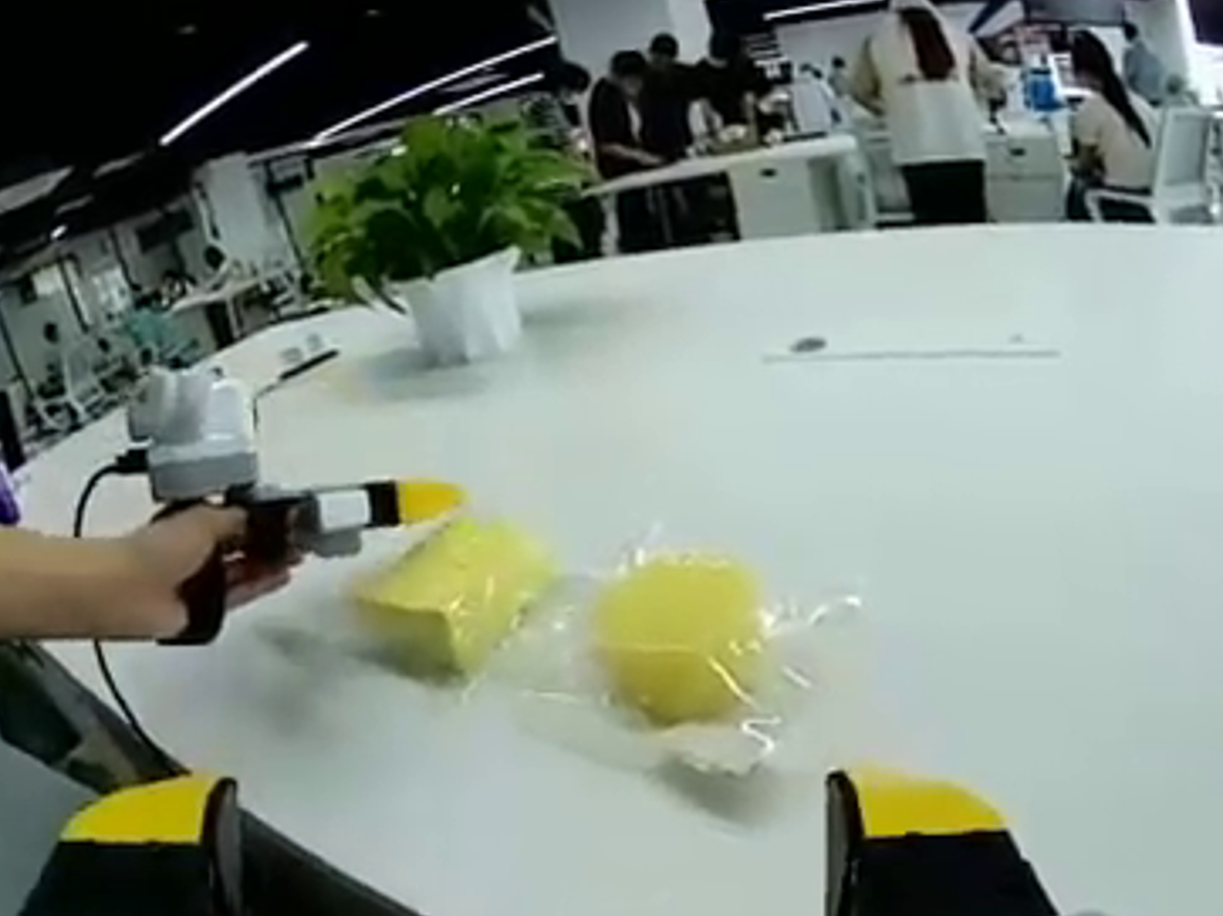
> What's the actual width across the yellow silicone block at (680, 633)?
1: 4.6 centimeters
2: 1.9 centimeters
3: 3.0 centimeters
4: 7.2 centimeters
4
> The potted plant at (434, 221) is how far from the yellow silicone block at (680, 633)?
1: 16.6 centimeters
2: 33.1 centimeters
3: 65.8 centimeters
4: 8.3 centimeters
3
